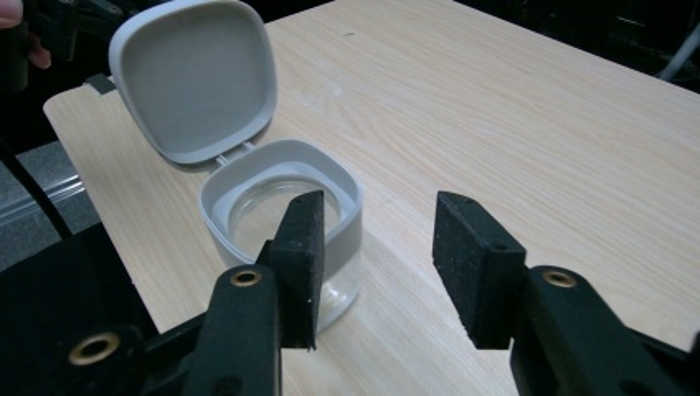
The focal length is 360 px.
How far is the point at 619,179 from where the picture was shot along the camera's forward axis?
0.333 meters

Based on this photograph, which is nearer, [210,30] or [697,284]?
[210,30]

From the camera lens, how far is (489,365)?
22.6 centimetres

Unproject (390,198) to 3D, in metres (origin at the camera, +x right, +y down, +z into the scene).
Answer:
(0.036, 0.001, 0.314)

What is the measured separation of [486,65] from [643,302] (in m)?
0.326

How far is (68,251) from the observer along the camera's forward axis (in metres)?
0.332

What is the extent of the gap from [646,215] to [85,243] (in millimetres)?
507

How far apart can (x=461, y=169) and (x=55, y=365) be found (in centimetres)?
32.7

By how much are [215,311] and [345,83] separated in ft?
1.324

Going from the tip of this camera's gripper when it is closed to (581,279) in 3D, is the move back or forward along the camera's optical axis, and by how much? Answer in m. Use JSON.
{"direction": "back", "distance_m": 0.043}

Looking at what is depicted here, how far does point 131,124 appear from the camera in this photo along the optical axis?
37.9 cm

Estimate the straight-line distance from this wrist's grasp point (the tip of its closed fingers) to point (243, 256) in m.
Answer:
0.075

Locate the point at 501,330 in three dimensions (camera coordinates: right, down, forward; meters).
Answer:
(0.033, 0.029, 0.078)

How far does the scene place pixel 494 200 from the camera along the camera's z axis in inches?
12.38

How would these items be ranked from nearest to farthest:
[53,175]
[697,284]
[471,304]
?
[471,304] < [697,284] < [53,175]

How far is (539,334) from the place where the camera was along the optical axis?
0.209 ft

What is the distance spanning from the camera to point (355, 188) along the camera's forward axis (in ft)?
0.605

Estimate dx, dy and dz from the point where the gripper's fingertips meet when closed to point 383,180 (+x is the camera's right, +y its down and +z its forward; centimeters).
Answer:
(2.3, -2.2, 21.6)

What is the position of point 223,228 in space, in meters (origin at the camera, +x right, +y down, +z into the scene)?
(-0.067, 0.017, 0.190)

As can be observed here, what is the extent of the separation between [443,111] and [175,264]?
0.305 metres

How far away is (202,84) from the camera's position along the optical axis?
180 mm

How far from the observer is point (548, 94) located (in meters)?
0.423

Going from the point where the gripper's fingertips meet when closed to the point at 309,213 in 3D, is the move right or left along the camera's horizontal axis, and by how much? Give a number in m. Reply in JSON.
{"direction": "left", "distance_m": 0.019}

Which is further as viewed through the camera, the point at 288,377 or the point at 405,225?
the point at 405,225

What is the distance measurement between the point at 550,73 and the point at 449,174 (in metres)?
0.243

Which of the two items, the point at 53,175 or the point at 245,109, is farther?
the point at 53,175

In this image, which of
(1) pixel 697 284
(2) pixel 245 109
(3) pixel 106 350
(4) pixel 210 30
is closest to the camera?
(3) pixel 106 350
